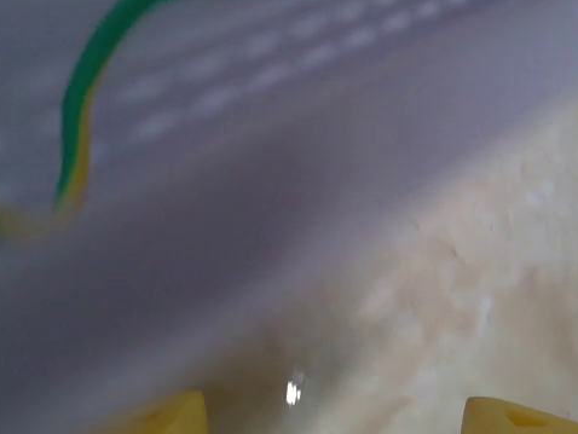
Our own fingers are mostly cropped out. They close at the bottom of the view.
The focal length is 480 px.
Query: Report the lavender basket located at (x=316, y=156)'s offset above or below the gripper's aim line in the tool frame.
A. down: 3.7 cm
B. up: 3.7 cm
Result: B
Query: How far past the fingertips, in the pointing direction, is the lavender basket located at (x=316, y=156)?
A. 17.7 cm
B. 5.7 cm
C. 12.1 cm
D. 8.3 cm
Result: B
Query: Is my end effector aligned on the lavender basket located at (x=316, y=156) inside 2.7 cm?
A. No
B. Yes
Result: A
